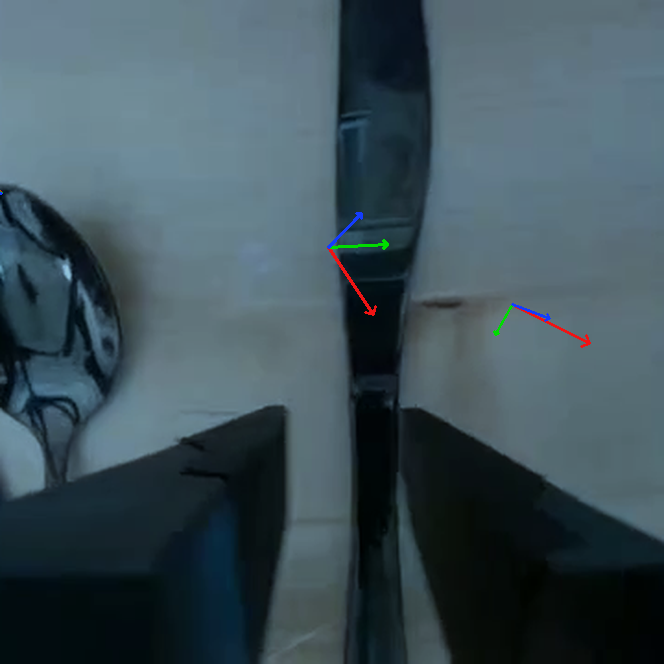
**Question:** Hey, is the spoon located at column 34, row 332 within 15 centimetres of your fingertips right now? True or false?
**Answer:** True.

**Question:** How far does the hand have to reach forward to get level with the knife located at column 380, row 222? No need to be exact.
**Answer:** Estimated 3 centimetres.

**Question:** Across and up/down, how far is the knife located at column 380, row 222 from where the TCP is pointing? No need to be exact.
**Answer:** The offset is 1 centimetre to the right and 3 centimetres up.

